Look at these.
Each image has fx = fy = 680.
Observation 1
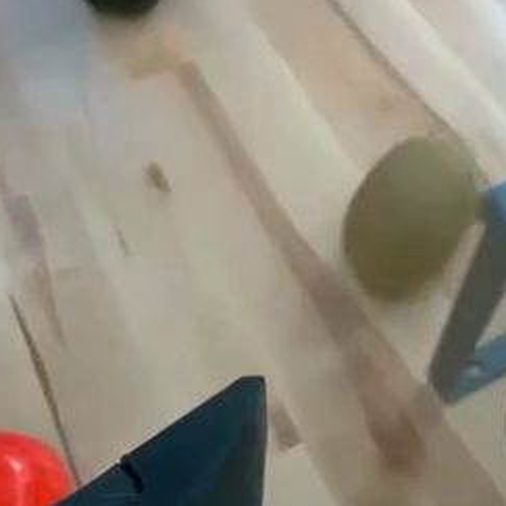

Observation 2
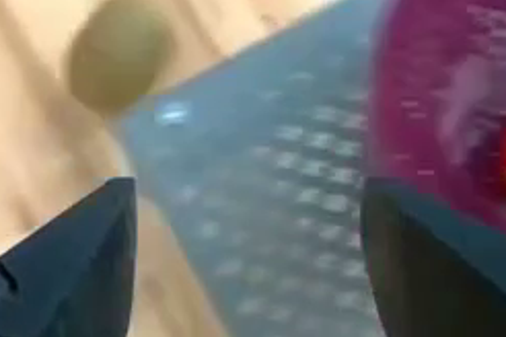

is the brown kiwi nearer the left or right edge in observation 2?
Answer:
left
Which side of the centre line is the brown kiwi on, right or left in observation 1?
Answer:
right
